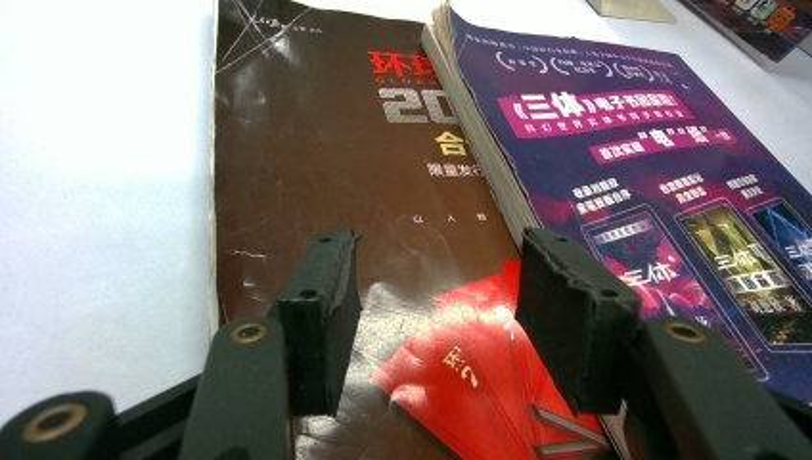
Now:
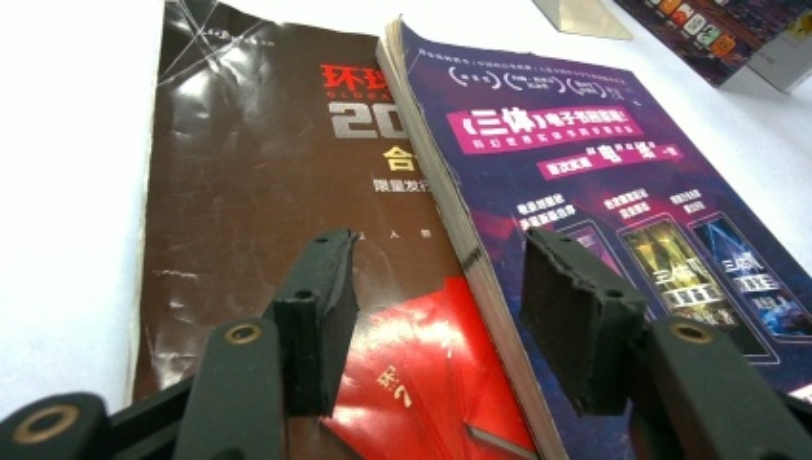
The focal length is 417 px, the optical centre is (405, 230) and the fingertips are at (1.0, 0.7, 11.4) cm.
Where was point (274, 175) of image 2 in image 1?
[331, 159]
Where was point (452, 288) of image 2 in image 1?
[511, 271]
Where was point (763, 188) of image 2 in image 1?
out of view
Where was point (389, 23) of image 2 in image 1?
[436, 8]
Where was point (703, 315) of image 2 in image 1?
[769, 301]
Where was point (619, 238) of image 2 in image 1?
[677, 223]
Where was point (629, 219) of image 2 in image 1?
[685, 204]
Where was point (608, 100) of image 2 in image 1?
[656, 84]
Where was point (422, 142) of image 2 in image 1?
[474, 127]
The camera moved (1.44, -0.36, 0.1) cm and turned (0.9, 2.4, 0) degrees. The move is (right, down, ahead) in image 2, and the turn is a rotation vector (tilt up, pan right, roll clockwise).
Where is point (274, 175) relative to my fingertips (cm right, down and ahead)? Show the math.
Same point in image 1: (331, 159)
Lens distortion: small
Corrected for the turn = (331, 159) rotated by (-0.9, -2.4, 0) degrees = (313, 165)
Parallax in x = 313 - 274 = 39 px
Pixels from centre = 313 - 405 = -92 px
Depth = (focal length × move right - pixels from centre × move ahead) / parallax = (417 × 1.44 - (-92) × 0.1) / 39 = (600.48 - (-9.2)) / 39 = 609.68 / 39 = 15.6 cm
Right of the camera = (x - centre x) × depth / focal length = (274 - 405) × 15.6 / 417 = -4.9 cm
Down from the camera = (y - centre y) × depth / focal length = (175 - 230) × 15.6 / 417 = -2.1 cm
Offset = (right, down, depth) - fingertips = (-4.9, -2.1, 15.6) - (1.0, 0.7, 11.4) = (-5.9, -2.8, 4.2) cm
Between the fingers? no
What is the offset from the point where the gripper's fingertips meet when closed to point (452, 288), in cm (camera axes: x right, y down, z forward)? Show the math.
Same point in image 1: (511, 271)
Lens distortion: small
Corrected for the turn = (511, 271) rotated by (-0.9, -2.4, 0) degrees = (493, 277)
Parallax in x = 493 - 452 = 41 px
Pixels from centre = 493 - 405 = 88 px
Depth = (focal length × move right - pixels from centre × move ahead) / parallax = (417 × 1.44 - 88 × 0.1) / 41 = (600.48 - 8.8) / 41 = 591.68 / 41 = 14.4 cm
Right of the camera = (x - centre x) × depth / focal length = (452 - 405) × 14.4 / 417 = 1.6 cm
Down from the camera = (y - centre y) × depth / focal length = (288 - 230) × 14.4 / 417 = 2.0 cm
Offset = (right, down, depth) - fingertips = (1.6, 2.0, 14.4) - (1.0, 0.7, 11.4) = (0.6, 1.3, 3.0) cm
Between the fingers? no
